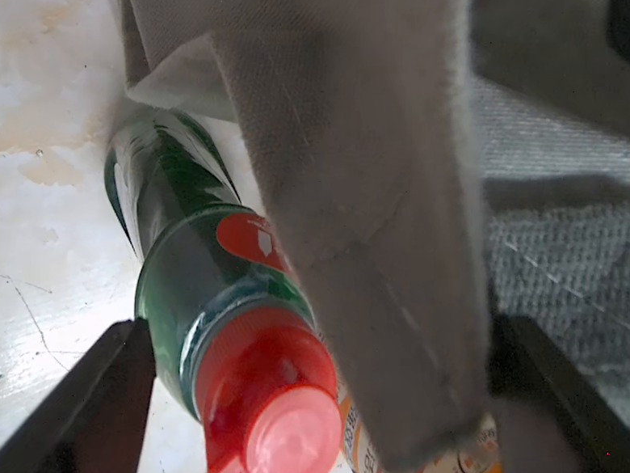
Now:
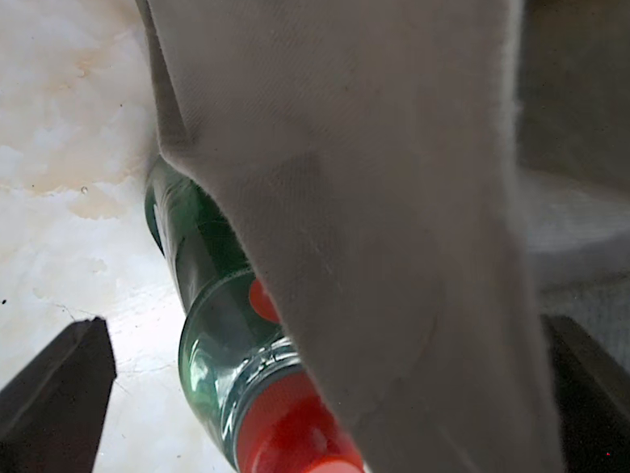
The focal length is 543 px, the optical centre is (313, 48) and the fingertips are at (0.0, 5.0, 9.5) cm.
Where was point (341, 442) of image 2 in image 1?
[310, 370]
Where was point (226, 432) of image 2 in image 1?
[185, 372]
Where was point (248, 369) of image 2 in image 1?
[213, 307]
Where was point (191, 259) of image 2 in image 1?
[153, 201]
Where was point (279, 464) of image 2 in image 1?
[242, 393]
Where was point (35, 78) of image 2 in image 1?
out of view
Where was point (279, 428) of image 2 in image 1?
[244, 358]
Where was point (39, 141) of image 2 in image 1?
out of view
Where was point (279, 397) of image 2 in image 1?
[245, 328]
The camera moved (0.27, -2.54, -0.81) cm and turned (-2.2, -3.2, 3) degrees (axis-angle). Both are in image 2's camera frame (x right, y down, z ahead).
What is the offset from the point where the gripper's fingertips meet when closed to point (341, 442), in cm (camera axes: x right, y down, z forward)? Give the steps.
Match in image 1: (310, 370)
Lens distortion: small
Corrected for the turn = (310, 370) rotated by (2.2, 3.2, -3) degrees = (356, 342)
Parallax in y = 342 − 442 = -100 px
Pixels from centre = 342 − 48 = 294 px
Depth = (focal length × move down − pixels from centre × move ahead) ÷ parallax = (543 × (-2.54) − 294 × (-0.81)) ÷ (-100) = (-1379.22 − (-238.14)) ÷ (-100) = -1141.08 ÷ (-100) = 11.4 cm
Right of the camera ≈ 0.6 cm
Down from the camera ≈ 7.8 cm
Offset = (right, down, depth) − fingertips = (0.6, 7.8, 11.4) − (0.0, 5.0, 9.5) = (0.6, 2.8, 1.9) cm
Would the fingertips close on that exact spot? no
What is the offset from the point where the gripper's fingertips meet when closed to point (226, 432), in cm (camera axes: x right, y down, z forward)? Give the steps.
Match in image 1: (185, 372)
Lens distortion: small
Corrected for the turn = (185, 372) rotated by (2.2, 3.2, -3) degrees = (235, 346)
Parallax in y = 346 − 432 = -86 px
Pixels from centre = 346 − 48 = 298 px
Depth = (focal length × move down − pixels from centre × move ahead) ÷ parallax = (543 × (-2.54) − 298 × (-0.81)) ÷ (-86) = (-1379.22 − (-241.38)) ÷ (-86) = -1137.84 ÷ (-86) = 13.2 cm
Right of the camera ≈ -2.1 cm
Down from the camera ≈ 8.8 cm
Offset = (right, down, depth) − fingertips = (-2.1, 8.8, 13.2) − (0.0, 5.0, 9.5) = (-2.1, 3.8, 3.7) cm
Would the fingertips close on that exact spot? no
